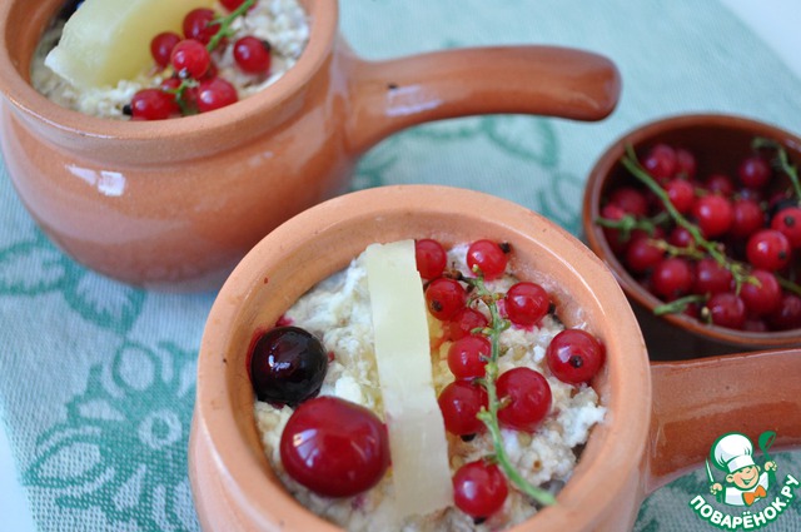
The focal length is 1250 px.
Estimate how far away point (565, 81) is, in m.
0.33
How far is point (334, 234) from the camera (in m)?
0.27
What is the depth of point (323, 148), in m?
0.31
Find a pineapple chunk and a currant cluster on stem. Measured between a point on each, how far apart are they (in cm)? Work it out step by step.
Pineapple chunk: pixel (407, 381), depth: about 24.5 cm
Currant cluster on stem: pixel (481, 364), depth: about 25.2 cm
Difference in the image plane: about 1.5 cm
Depth difference = 25.2 - 24.5 = 0.7 cm
Total distance = sqrt(difference in the image plane^2 + depth difference^2) = sqrt(1.5^2 + 0.7^2) = 1.7 cm
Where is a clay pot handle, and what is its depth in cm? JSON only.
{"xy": [478, 86], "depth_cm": 32.7}
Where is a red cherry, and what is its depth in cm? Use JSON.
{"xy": [334, 447], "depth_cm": 23.3}
